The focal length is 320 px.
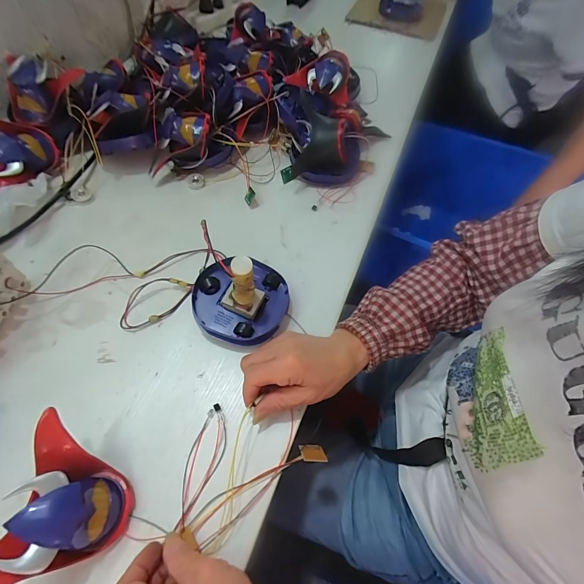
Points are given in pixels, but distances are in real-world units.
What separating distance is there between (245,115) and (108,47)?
34.6 centimetres

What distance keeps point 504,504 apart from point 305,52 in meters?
0.74

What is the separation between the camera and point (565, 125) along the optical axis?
0.87 m

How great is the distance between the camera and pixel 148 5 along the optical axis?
2.052 feet

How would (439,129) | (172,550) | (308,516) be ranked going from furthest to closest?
(439,129) > (308,516) > (172,550)

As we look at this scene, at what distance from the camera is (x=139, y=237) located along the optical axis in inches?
17.30

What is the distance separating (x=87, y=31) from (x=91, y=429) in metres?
0.68

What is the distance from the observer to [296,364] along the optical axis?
0.30m

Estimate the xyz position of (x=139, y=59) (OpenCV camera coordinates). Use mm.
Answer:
(-268, -410, 571)

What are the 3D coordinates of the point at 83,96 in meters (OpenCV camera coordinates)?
(-0.331, -0.311, 0.515)

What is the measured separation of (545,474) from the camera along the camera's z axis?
198 millimetres

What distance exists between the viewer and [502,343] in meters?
0.27

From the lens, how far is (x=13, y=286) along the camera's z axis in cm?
37.3

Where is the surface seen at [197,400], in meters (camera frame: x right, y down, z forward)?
(-0.101, 0.116, 0.344)

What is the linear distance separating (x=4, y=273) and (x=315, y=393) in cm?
37.2

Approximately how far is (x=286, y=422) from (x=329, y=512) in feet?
0.62

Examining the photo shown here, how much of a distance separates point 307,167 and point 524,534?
1.490ft

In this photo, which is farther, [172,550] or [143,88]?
[143,88]

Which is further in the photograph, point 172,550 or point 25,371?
point 25,371

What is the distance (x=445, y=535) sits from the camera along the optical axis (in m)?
0.35

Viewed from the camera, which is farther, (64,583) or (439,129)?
(439,129)

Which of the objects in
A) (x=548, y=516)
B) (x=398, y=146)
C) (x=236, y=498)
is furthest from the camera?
(x=398, y=146)

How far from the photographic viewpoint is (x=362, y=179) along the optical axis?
1.706ft
